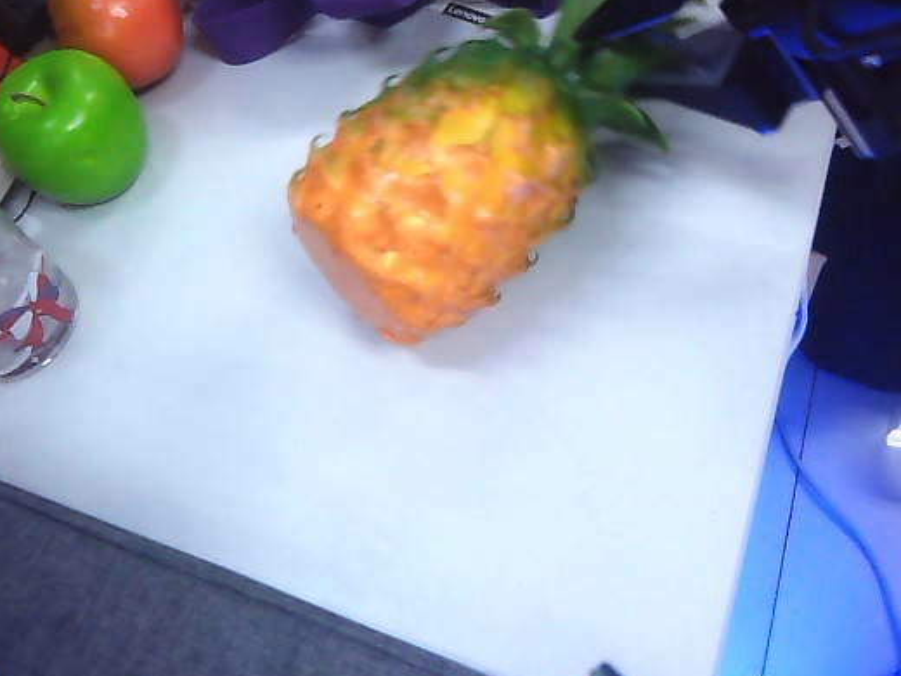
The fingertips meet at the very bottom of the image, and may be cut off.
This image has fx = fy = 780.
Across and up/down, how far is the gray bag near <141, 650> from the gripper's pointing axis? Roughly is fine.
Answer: left 80 millimeters; down 176 millimeters
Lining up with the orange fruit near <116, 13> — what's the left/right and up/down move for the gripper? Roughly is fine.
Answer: left 131 millimeters; up 34 millimeters
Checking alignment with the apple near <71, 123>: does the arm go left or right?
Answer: left
